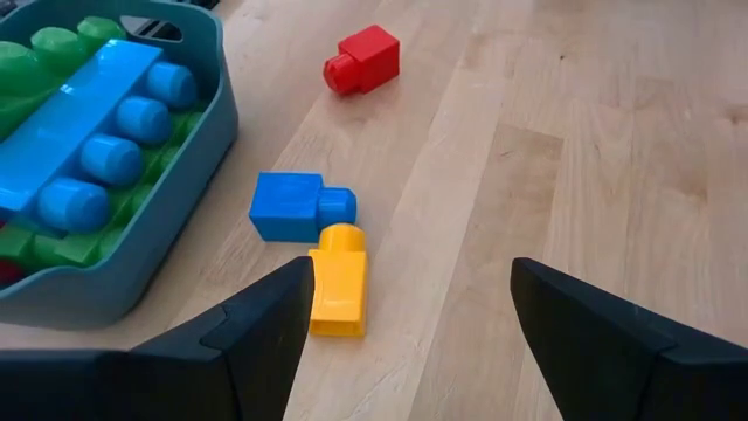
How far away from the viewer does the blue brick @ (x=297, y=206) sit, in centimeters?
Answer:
The depth is 21.7 cm.
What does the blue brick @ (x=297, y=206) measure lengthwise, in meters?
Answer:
Roughly 0.060 m at its longest.
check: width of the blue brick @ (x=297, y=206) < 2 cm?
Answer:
no
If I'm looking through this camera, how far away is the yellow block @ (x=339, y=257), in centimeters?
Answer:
It's 19.7 cm away.
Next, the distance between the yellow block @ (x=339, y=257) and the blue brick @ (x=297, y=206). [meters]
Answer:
Somewhere around 0.042 m.
